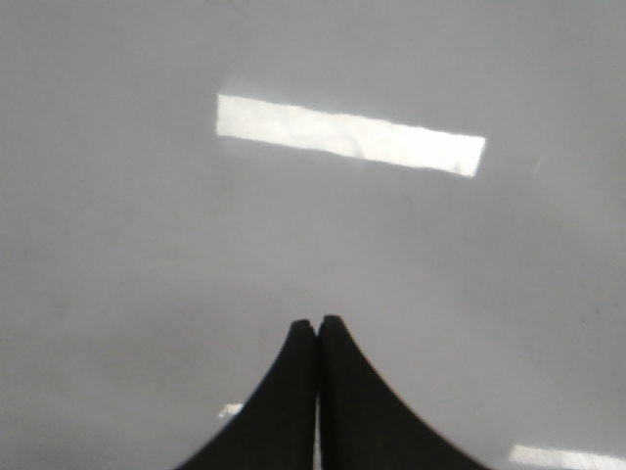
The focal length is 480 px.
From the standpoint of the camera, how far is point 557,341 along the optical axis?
20.1cm

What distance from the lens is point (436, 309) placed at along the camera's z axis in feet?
0.657

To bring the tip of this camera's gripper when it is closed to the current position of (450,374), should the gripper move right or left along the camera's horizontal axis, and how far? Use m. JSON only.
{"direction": "right", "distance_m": 0.053}

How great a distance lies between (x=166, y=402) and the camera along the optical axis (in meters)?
0.186

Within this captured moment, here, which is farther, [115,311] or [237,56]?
[237,56]

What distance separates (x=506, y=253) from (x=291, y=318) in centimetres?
9.7

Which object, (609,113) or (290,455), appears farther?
(609,113)

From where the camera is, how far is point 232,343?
0.191 meters

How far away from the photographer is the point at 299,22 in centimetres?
23.4

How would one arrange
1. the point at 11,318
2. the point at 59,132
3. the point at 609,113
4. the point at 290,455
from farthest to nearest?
the point at 609,113 → the point at 59,132 → the point at 11,318 → the point at 290,455

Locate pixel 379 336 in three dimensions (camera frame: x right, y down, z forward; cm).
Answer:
(2.5, 4.5, 19.6)

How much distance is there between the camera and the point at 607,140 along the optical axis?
229mm

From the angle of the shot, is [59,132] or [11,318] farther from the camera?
[59,132]

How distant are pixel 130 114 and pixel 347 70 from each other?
0.332 ft

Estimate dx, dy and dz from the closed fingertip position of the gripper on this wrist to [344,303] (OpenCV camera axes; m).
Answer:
(0.011, 0.001, 0.081)

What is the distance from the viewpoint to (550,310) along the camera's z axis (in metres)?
0.204

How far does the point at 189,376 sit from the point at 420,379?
3.59 inches

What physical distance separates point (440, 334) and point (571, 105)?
0.430 feet

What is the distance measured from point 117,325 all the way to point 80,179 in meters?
0.063

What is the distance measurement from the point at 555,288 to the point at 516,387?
4.5 cm

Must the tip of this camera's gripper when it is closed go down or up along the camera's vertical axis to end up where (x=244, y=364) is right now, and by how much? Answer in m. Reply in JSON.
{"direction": "down", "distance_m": 0.023}

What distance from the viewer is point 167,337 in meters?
0.188

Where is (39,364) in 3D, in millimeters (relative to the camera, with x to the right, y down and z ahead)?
(-106, 53, 184)

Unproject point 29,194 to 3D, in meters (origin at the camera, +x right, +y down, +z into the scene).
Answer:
(-0.117, -0.012, 0.198)

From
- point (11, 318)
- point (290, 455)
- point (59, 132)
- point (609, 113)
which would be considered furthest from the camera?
point (609, 113)

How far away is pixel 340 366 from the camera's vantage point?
9.0 cm

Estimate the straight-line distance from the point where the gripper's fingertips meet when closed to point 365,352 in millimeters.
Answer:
83
